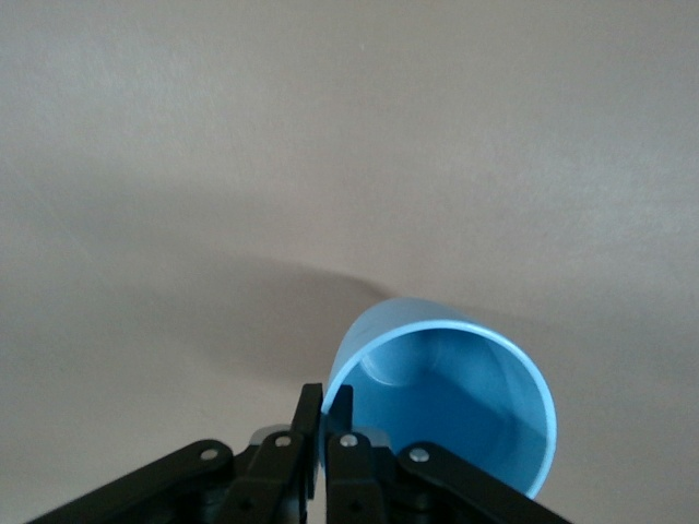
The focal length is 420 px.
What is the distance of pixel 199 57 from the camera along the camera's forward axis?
240 millimetres

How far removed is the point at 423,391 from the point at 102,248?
0.692ft

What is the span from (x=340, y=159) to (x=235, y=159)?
0.062m

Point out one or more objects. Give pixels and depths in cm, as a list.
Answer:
- blue cup [459, 393]: 21.0 cm

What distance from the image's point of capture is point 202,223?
25.5cm

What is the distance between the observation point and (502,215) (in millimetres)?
246

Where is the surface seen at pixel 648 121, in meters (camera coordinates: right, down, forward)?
(0.165, -0.081, 0.235)

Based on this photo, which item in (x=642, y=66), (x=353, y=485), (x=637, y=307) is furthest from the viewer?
(x=637, y=307)

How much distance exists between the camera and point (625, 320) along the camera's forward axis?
25.2 cm

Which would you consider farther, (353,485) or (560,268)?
(560,268)

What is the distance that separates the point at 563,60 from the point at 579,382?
0.189 m

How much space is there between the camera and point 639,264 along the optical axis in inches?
9.73

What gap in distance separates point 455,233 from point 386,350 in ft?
0.262

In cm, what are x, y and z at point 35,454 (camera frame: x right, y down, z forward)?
(-21.4, 12.7, 28.4)

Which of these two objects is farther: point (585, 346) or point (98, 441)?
point (98, 441)

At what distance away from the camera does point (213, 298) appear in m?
0.262

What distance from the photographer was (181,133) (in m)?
0.247

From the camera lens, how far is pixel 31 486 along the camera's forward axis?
28.7 centimetres
